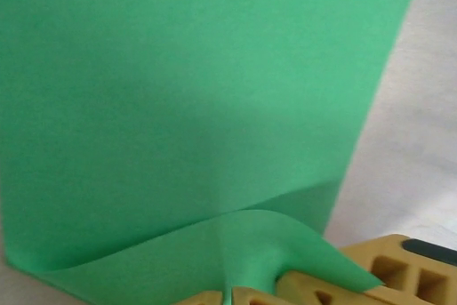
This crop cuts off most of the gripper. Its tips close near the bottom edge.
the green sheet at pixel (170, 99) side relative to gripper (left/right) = left
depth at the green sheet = 7 cm
